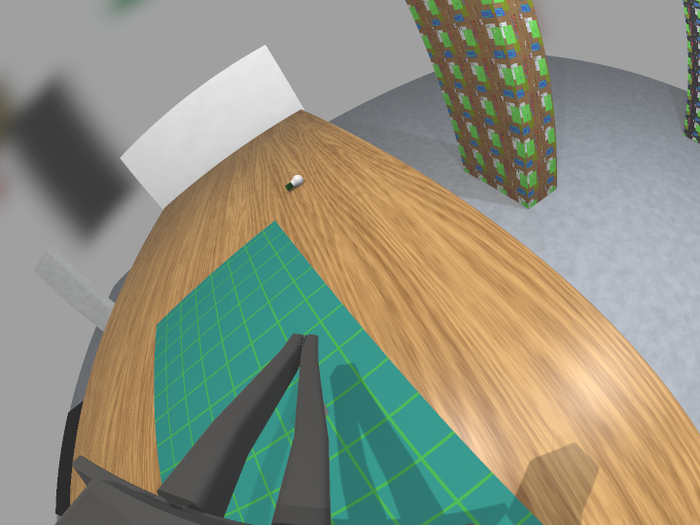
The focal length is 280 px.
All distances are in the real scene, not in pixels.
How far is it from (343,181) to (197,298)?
28.2 cm

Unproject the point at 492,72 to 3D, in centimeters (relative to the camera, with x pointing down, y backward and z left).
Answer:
(-82.5, -92.1, -61.9)

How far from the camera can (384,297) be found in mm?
235

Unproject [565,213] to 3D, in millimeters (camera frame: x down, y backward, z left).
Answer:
(-257, -1162, -1128)

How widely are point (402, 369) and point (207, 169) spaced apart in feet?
4.127

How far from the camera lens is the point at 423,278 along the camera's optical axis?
0.754 feet

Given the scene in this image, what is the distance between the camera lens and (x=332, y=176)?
0.444 meters

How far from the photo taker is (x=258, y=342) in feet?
0.858

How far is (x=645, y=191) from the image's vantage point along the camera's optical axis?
0.941 metres

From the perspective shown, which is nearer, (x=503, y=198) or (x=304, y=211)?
(x=304, y=211)

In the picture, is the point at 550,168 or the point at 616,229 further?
the point at 550,168

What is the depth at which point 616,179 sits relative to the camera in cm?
109.4

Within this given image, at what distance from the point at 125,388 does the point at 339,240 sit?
41.3 centimetres

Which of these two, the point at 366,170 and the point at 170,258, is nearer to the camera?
the point at 366,170

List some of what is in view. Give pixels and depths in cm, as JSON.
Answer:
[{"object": "bulb", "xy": [295, 182], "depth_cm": 46.5}]

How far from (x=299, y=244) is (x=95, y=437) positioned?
0.494m

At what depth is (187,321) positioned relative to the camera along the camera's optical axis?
1.150 feet

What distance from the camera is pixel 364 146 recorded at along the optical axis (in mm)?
476
